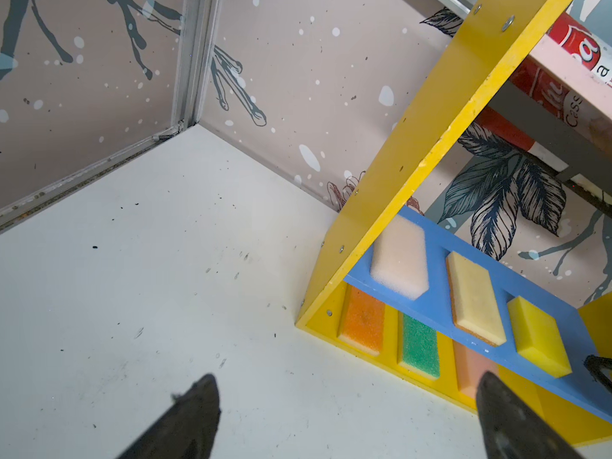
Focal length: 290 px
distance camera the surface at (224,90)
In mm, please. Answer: 626 mm
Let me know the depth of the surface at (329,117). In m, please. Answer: 0.578 m
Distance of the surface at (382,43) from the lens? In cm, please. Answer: 47.4 cm
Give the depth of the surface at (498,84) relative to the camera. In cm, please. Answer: 17.8 cm
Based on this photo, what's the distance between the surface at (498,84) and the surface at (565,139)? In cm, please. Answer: 22.6 cm
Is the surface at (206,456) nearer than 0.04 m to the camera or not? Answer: no
